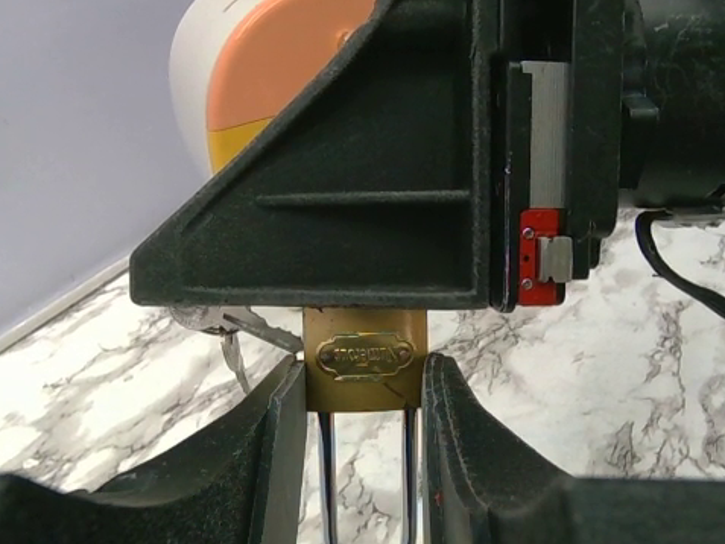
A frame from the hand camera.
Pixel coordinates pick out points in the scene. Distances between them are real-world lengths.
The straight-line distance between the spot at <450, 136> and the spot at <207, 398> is 36.7 cm.
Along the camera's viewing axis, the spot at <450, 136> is 13.4 cm out.
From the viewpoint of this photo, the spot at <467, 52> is 12.5 cm away.
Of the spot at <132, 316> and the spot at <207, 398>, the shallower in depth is the spot at <207, 398>.
